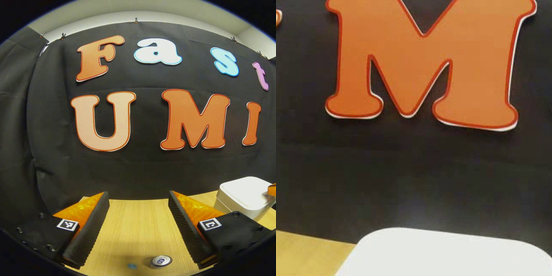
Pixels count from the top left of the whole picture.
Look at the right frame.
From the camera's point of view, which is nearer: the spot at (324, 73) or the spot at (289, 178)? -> The spot at (324, 73).
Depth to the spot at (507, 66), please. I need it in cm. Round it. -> Approximately 43 cm.
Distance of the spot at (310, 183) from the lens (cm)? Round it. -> Approximately 62 cm.
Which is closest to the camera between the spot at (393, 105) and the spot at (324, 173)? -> The spot at (393, 105).
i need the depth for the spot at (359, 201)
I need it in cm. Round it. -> Approximately 60 cm.
